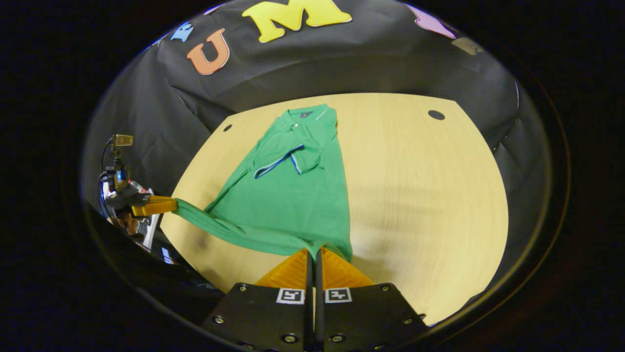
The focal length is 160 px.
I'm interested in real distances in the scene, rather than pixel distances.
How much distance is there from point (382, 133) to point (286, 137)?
0.885ft

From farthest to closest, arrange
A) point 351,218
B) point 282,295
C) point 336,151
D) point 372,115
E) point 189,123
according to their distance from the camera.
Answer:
point 189,123, point 372,115, point 336,151, point 351,218, point 282,295

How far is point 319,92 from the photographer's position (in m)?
0.552

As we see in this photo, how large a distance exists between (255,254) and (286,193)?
0.525ft

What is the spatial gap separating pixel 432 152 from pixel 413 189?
127 millimetres

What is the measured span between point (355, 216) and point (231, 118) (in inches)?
34.06

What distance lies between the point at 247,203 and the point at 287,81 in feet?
1.846

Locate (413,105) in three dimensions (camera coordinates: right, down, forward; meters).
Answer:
(0.332, -0.284, 0.386)

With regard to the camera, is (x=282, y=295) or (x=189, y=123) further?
(x=189, y=123)

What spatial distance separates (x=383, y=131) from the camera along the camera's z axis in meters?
0.356

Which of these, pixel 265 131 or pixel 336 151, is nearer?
pixel 336 151

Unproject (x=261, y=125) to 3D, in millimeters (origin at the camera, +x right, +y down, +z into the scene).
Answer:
(-199, -237, 545)

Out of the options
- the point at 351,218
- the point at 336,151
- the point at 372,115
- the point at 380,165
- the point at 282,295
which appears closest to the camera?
the point at 282,295

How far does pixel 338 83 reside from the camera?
0.490 meters

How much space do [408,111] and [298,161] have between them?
380mm

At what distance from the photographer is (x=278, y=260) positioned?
0.805 ft

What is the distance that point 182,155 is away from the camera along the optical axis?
763 millimetres

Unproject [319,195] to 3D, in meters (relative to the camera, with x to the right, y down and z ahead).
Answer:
(0.010, 0.032, 0.299)

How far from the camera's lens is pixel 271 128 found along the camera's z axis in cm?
50.2

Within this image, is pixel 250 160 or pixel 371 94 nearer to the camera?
pixel 250 160

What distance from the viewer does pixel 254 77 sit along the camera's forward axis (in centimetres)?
51.4

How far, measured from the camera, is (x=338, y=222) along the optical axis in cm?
25.8

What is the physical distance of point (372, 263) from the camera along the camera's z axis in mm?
202
